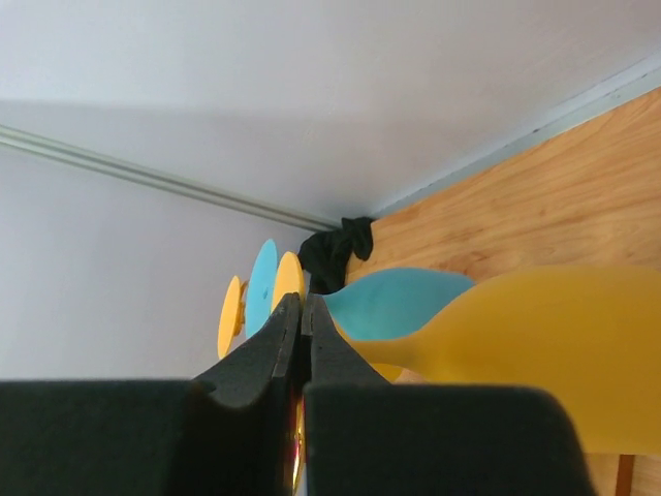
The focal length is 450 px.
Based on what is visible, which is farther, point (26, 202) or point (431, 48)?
point (26, 202)

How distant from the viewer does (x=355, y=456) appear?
0.03 metres

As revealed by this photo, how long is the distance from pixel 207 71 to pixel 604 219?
1.671 ft

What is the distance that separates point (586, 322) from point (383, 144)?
57.5 centimetres

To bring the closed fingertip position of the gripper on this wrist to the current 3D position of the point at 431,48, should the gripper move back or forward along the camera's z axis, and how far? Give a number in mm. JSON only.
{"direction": "forward", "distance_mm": 343}

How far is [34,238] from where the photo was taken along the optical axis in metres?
0.82

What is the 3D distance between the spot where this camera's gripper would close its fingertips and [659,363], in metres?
0.12

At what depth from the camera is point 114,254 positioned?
88.1 cm

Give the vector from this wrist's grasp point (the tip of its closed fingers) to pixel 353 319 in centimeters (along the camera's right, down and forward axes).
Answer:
(2.6, 3.5, 18.6)

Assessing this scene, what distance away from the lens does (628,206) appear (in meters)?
0.45

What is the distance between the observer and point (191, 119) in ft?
2.31

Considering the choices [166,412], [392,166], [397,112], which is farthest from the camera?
[392,166]

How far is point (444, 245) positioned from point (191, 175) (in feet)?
1.76

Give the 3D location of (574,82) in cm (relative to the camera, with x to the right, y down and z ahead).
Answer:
(28.1, -19.1, 51.0)

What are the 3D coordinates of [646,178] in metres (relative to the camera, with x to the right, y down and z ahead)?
(0.310, -0.069, 0.438)

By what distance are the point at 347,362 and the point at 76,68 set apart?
2.264ft

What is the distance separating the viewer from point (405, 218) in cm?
83.2

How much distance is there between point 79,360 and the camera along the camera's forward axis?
2.699 ft

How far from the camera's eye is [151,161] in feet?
2.90

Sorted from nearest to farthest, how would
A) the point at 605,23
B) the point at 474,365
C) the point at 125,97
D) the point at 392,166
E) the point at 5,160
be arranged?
the point at 474,365
the point at 605,23
the point at 125,97
the point at 392,166
the point at 5,160

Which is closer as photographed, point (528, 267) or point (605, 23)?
point (605, 23)

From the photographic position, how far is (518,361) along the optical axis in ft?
0.53

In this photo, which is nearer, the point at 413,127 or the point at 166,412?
the point at 166,412

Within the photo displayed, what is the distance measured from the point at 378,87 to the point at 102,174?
2.039 ft

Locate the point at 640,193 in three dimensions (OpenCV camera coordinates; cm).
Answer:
(30.6, -5.3, 43.8)

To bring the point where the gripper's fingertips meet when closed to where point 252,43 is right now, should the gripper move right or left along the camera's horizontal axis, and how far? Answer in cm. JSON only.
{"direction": "left", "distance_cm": 8.4}

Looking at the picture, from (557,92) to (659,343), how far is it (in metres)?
0.47
